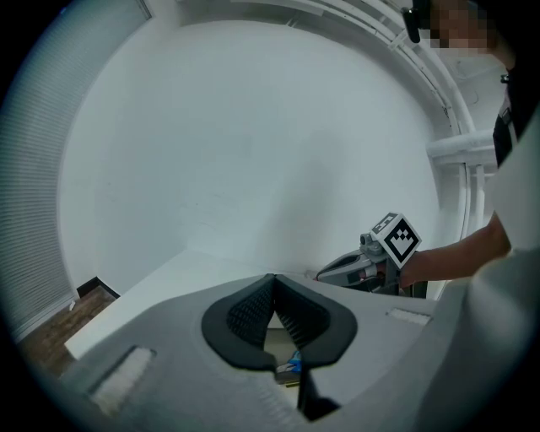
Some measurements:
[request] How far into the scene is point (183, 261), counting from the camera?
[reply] 457 mm
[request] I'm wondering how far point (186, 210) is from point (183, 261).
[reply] 238 mm
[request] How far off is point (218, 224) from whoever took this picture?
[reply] 568 mm
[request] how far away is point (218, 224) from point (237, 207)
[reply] 117 mm
